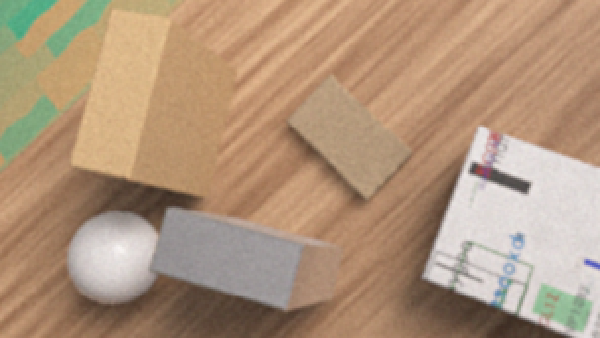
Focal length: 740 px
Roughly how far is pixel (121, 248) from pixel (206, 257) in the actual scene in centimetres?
7.1
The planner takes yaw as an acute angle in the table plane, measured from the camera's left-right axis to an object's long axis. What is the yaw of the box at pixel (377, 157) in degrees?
45
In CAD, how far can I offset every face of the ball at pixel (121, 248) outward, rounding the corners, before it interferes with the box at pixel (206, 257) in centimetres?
2.4
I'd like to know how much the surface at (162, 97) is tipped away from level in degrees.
90
